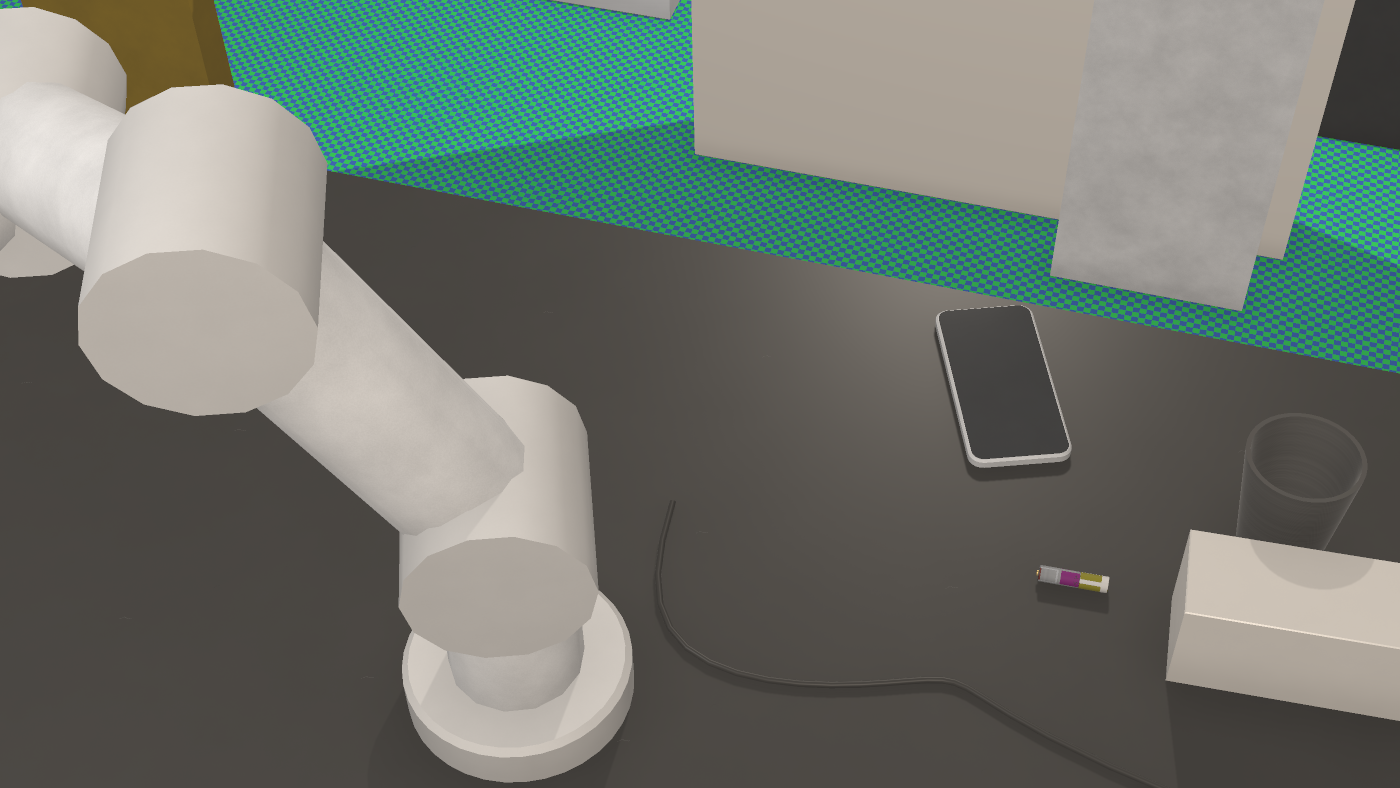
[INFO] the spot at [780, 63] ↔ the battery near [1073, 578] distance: 1.56 m
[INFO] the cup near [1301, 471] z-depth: 1.22 m
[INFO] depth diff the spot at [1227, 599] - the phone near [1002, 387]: -0.20 m
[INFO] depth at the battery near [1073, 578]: 1.22 m
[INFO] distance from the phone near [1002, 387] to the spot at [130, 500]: 0.60 m
